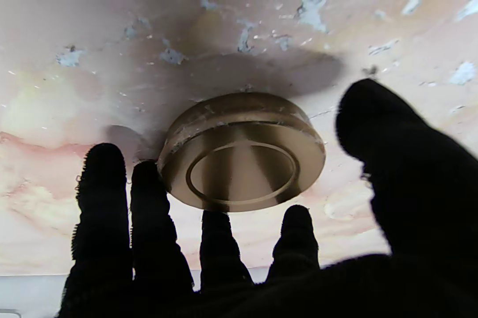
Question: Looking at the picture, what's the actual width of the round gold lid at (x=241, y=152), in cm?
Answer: Roughly 7.2 cm.

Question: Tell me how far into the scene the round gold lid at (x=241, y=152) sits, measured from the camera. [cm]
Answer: Roughly 10.7 cm.

